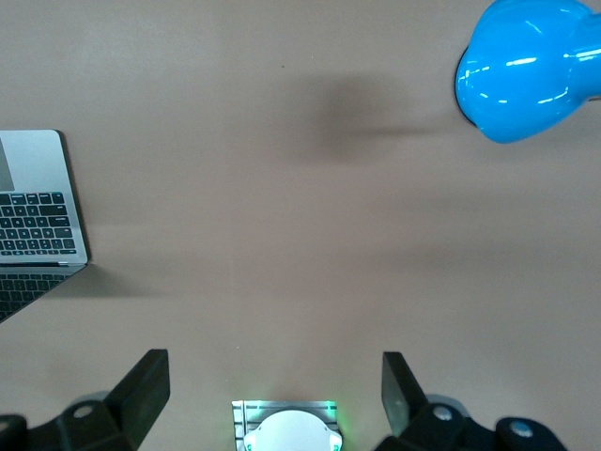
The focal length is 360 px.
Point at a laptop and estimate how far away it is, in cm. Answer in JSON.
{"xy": [42, 243], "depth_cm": 57.0}
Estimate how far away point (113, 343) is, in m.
0.638
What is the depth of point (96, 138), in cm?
52.8
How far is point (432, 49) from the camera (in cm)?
49.5
